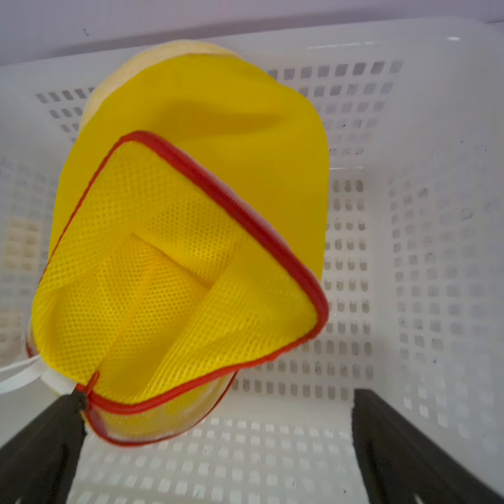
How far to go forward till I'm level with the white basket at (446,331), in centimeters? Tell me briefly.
6.8 centimetres in the pointing direction.
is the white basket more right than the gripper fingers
yep
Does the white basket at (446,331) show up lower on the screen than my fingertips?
Nope.
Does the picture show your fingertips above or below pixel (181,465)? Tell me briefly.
The fingertips appear above pixel (181,465) in the picture.
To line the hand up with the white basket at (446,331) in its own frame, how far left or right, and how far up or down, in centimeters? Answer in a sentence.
It's 13.8 centimetres right and 3.0 centimetres down.
